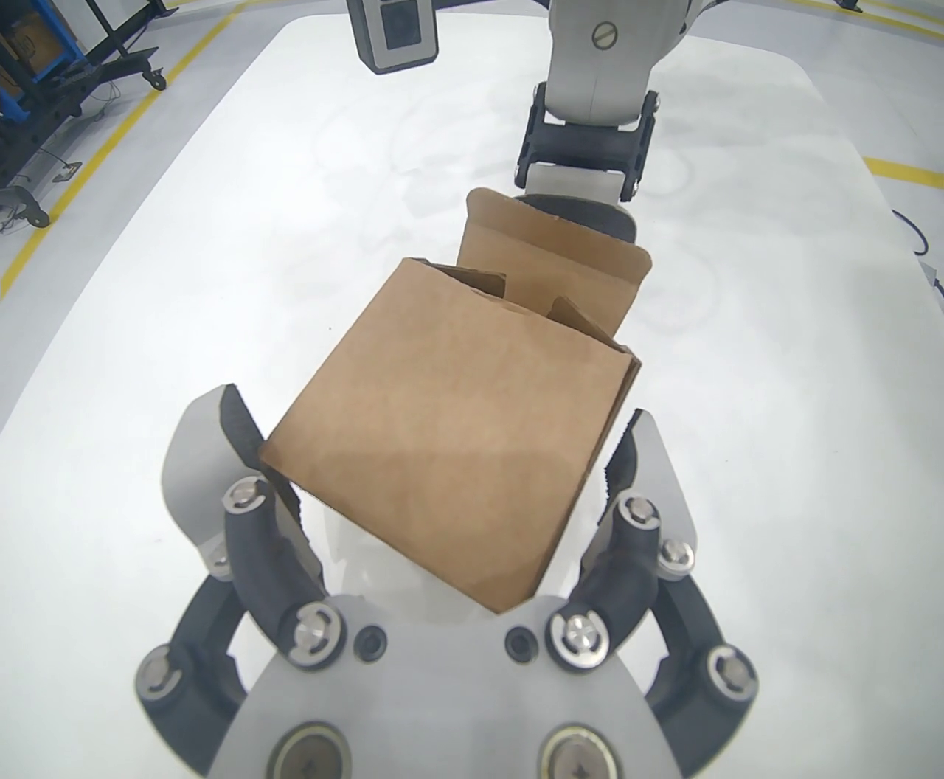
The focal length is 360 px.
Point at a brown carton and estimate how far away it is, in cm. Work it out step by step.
Position in the image: (473, 385)
Endpoints: (371, 302), (597, 451)
Span in pixels = sqrt((597 - 371)^2 + (451 - 302)^2) = 271 px
True span ≈ 8.0 cm
Distance = focal length * true span / span in pixels = 360 * 8.0 / 271 = 10.6 cm
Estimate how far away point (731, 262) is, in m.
0.22
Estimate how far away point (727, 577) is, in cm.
14.7
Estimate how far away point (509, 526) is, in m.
0.09
